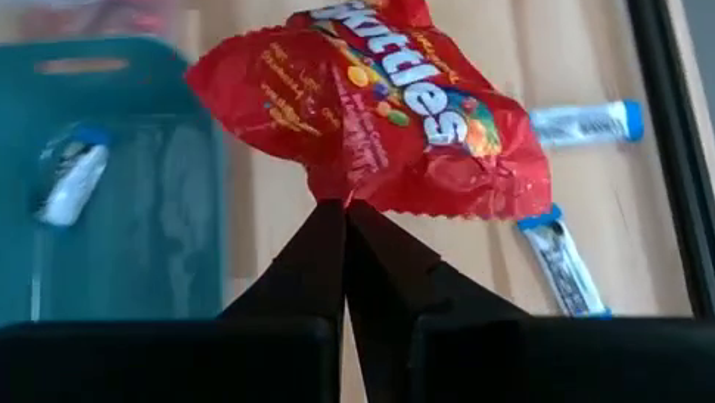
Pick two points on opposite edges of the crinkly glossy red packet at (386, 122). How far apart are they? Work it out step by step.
Physical span ≈ 5.1 cm
Endpoints: (310, 188), (464, 57)
Apparent span = √((464 - 310)² + (188 - 57)²) = 202 px
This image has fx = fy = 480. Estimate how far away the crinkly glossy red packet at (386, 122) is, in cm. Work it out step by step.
Distance from the camera = focal length × physical span / apparent span = 480 × 5.1 / 202 = 12.1 cm
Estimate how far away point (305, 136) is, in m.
0.114
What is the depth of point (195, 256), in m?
0.375
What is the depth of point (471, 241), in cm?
36.8
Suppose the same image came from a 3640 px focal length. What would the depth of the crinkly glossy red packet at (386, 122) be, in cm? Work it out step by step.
Distance from the camera = focal length × physical span / apparent span = 3640 × 5.1 / 202 = 91.9 cm
